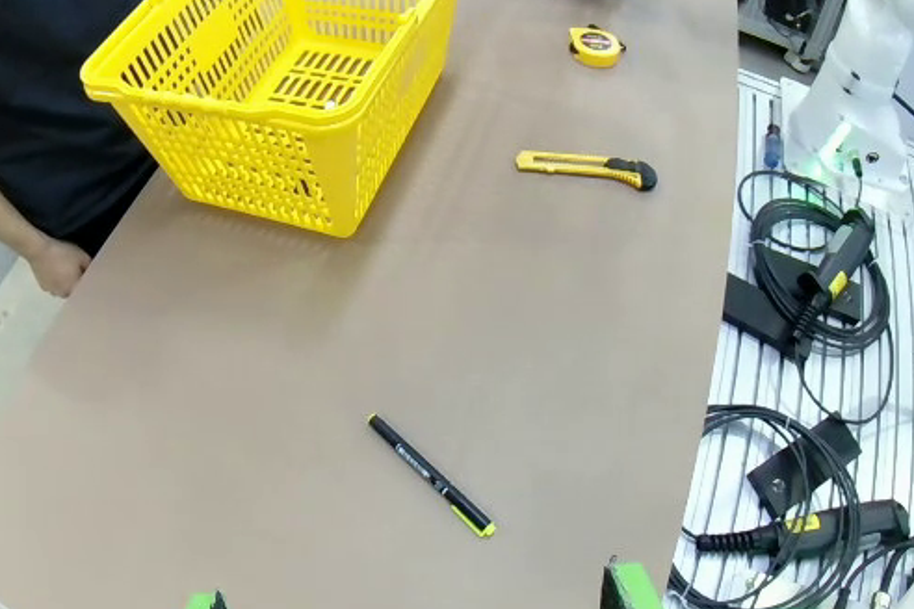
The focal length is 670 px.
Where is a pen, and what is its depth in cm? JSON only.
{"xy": [431, 474], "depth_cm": 51.3}
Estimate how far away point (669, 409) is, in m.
0.53
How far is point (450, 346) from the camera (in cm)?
56.5
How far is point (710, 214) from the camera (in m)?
0.61
